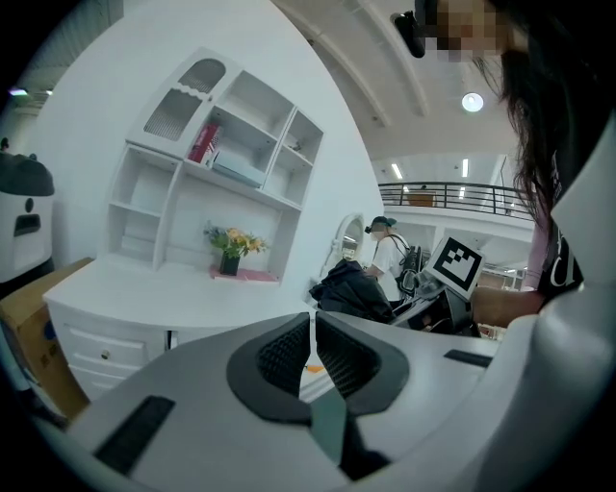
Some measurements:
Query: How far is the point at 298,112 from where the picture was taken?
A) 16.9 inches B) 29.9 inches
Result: B)
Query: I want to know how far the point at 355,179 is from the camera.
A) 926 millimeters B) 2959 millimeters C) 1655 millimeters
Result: C)
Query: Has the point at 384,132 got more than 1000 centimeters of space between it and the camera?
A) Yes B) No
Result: B)
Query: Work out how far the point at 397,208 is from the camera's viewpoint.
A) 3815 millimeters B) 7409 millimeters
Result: A)
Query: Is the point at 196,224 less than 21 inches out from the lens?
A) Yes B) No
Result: B)
